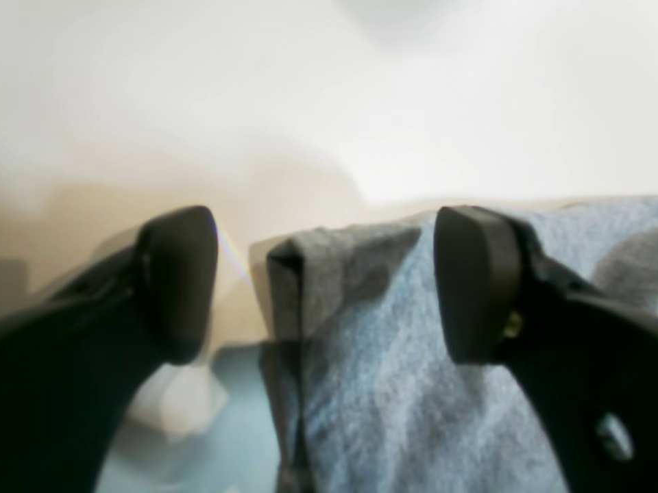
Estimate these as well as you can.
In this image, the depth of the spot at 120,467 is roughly 111 millimetres.
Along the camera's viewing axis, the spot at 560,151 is 160 millimetres out.
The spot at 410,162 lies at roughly 138 millimetres from the camera.
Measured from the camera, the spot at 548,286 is 70 millimetres away.
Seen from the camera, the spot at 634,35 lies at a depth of 171 millimetres.
